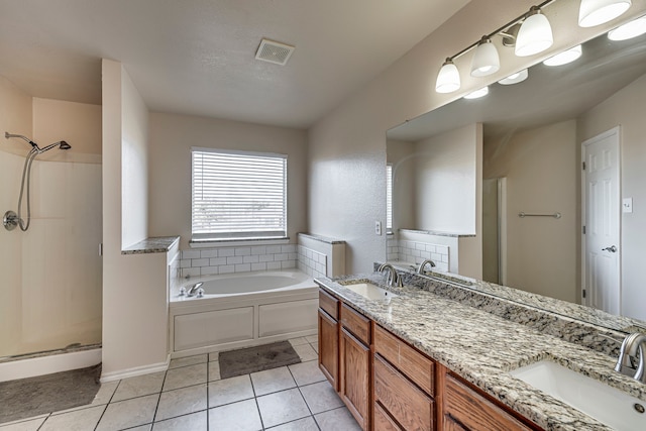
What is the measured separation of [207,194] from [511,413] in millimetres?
3676

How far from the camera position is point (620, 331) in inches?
40.4

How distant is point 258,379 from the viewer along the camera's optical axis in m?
2.28

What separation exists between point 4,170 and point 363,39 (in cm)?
327

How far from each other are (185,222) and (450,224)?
314 centimetres

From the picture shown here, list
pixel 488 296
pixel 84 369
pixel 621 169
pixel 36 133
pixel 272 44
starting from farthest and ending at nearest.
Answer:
pixel 36 133
pixel 84 369
pixel 272 44
pixel 488 296
pixel 621 169

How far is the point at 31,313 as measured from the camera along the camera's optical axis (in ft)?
9.09

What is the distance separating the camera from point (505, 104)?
4.97ft

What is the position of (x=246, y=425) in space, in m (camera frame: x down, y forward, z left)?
(1.31, 1.77, 0.48)

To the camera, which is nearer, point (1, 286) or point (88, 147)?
point (1, 286)

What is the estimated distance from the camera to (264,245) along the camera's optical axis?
394 centimetres

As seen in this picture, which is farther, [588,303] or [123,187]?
[123,187]

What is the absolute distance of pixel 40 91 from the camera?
108 inches

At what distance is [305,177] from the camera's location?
13.8 feet

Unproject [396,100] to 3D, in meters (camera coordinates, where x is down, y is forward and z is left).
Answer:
(-0.93, 2.29, -0.59)

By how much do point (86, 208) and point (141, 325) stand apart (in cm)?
153

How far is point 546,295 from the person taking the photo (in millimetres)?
1322

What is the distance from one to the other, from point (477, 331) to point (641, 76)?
44.5 inches

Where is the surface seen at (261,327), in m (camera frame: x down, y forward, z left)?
(1.14, 2.89, 0.62)

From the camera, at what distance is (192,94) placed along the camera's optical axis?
2.93 m

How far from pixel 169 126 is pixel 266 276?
224 centimetres

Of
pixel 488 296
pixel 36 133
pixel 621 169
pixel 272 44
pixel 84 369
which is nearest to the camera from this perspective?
pixel 621 169
